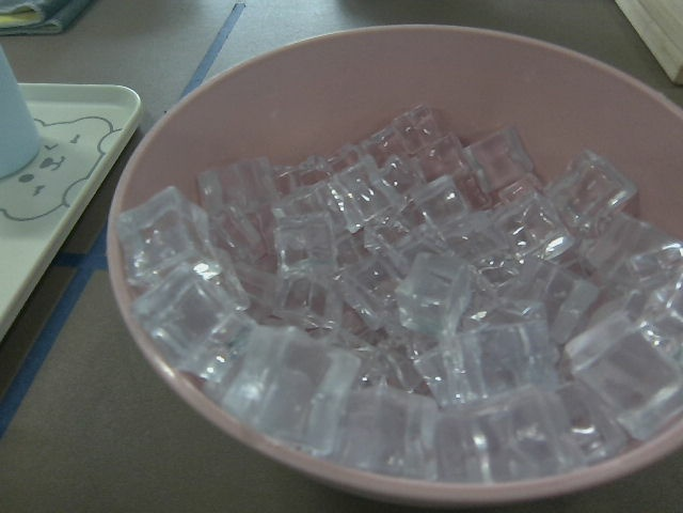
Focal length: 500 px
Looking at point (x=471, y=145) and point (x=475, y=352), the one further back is point (x=471, y=145).
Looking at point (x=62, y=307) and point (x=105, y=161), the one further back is point (x=105, y=161).
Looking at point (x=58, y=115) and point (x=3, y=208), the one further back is point (x=58, y=115).
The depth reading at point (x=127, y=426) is 213mm.
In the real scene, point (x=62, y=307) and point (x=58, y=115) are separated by 181mm, point to point.
